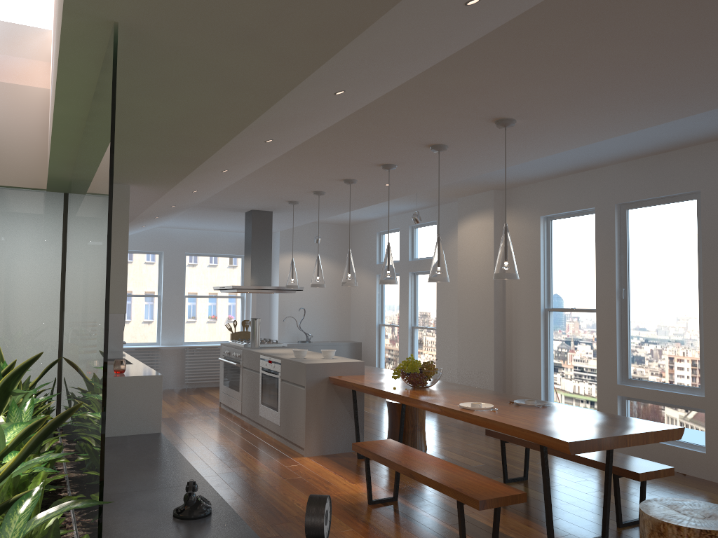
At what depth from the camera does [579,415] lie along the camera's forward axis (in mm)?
3835

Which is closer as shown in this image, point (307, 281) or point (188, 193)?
point (188, 193)

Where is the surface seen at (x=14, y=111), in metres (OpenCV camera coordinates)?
(-2.73, -1.25, 4.92)

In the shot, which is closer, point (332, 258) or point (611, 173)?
point (611, 173)

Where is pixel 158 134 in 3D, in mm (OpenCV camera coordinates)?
(-1071, -716, 3314)

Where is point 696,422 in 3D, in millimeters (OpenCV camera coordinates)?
(2784, 1263, 5127)

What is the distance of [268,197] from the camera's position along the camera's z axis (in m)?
6.79

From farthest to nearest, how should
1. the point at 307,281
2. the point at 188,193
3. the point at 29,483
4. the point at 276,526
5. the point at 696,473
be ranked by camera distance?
1. the point at 307,281
2. the point at 188,193
3. the point at 696,473
4. the point at 276,526
5. the point at 29,483

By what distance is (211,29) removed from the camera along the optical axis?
2019 mm

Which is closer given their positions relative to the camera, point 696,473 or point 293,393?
point 696,473

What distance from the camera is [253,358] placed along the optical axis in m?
6.94

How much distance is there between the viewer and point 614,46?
275 cm

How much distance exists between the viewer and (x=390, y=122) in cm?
393

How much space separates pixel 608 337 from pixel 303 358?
2911 mm

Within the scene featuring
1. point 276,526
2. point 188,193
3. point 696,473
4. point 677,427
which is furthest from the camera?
point 188,193

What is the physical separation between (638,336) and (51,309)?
5083 mm

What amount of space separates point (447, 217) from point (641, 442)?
5.17 m

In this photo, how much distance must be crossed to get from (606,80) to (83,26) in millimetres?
2441

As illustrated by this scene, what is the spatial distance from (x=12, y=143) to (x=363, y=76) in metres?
3.51

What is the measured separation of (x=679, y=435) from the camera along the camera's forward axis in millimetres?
3458

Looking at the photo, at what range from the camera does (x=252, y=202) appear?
23.6 feet

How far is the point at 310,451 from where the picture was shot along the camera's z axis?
5.57 m

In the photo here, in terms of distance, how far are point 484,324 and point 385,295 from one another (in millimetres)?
2781
